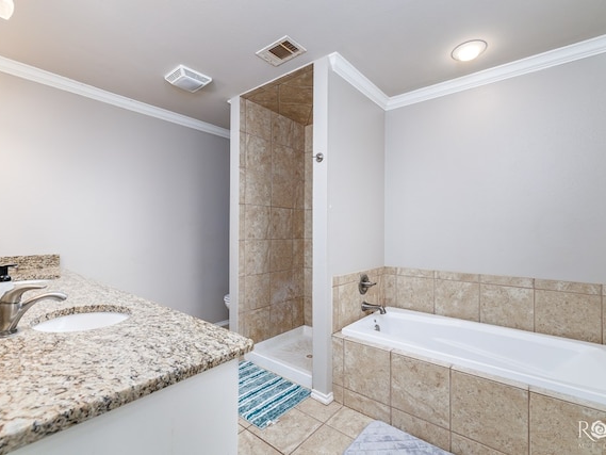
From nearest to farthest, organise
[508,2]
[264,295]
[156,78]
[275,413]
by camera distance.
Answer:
1. [508,2]
2. [275,413]
3. [156,78]
4. [264,295]

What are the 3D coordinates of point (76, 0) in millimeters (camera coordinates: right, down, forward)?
(-1188, -1190, 1542)

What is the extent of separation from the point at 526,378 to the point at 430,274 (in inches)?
43.2

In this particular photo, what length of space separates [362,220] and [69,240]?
237cm

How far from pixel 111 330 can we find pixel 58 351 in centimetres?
15

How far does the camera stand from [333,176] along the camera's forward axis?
2.08 metres

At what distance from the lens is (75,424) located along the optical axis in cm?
55

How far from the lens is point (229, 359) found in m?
0.80

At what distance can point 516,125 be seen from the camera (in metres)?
2.08

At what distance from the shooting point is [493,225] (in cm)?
216

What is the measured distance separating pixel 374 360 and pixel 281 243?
155 cm

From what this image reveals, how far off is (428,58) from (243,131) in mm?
1594

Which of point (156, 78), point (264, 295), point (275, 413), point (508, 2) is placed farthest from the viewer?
point (264, 295)

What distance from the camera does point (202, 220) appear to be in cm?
327

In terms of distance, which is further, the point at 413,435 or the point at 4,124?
the point at 4,124

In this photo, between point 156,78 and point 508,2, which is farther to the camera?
point 156,78

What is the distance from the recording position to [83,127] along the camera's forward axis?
2.44m

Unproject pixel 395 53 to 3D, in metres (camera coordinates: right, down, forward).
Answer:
(0.64, -1.19, 1.98)

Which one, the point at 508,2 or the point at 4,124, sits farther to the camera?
the point at 4,124

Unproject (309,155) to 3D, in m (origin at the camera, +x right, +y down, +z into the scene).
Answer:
(0.08, -0.83, 3.33)

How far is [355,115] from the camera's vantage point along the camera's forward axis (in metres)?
2.29

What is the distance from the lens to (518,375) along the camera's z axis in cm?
143

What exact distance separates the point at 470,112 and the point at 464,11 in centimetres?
88
